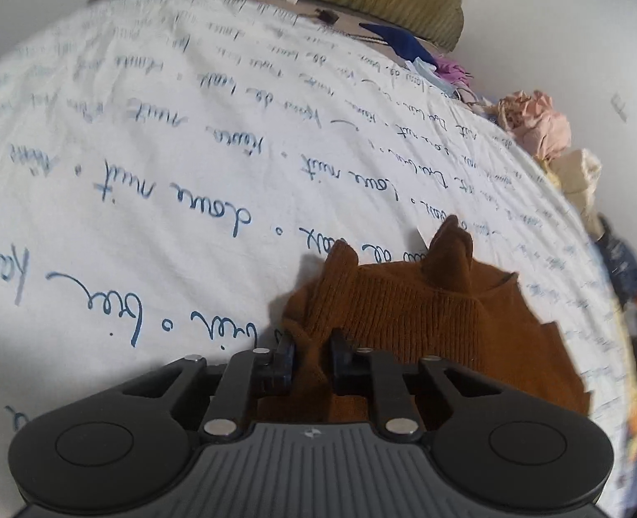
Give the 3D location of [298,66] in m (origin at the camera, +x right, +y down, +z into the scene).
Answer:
(-0.021, -0.213, 0.296)

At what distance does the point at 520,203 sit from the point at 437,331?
1.199ft

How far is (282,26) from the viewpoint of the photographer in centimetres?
34.0

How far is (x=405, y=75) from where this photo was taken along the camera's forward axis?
1.324 ft

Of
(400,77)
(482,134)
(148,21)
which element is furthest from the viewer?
(482,134)

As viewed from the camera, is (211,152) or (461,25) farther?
(461,25)

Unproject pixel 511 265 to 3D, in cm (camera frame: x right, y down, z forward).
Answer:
(22.7, 0.7, 31.5)

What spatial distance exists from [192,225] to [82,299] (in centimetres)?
6.9

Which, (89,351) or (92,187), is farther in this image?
(92,187)

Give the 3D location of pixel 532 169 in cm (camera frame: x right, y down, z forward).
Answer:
(46.5, -19.3, 53.7)

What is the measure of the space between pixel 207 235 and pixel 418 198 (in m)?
0.200

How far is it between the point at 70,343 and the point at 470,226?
349mm

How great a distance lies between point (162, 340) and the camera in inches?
4.82

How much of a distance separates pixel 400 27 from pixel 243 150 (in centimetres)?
155.7

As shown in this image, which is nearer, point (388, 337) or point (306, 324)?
point (306, 324)

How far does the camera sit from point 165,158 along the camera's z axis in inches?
6.32

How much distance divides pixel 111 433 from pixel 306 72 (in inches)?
13.72

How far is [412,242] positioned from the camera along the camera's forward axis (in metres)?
0.238

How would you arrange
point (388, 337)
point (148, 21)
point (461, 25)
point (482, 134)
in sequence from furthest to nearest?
point (461, 25)
point (482, 134)
point (148, 21)
point (388, 337)

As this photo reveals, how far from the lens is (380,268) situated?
20.0 centimetres

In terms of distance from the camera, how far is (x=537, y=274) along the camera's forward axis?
1.146ft

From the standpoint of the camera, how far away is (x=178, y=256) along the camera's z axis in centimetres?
14.2

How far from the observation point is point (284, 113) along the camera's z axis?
0.242m
